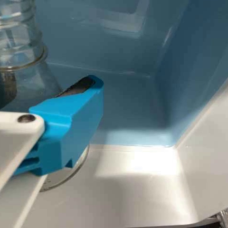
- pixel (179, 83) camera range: 25cm
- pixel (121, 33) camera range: 27cm
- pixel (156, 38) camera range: 28cm
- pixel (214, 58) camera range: 19cm
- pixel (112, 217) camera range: 19cm
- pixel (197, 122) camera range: 21cm
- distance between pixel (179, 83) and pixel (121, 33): 10cm
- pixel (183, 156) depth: 23cm
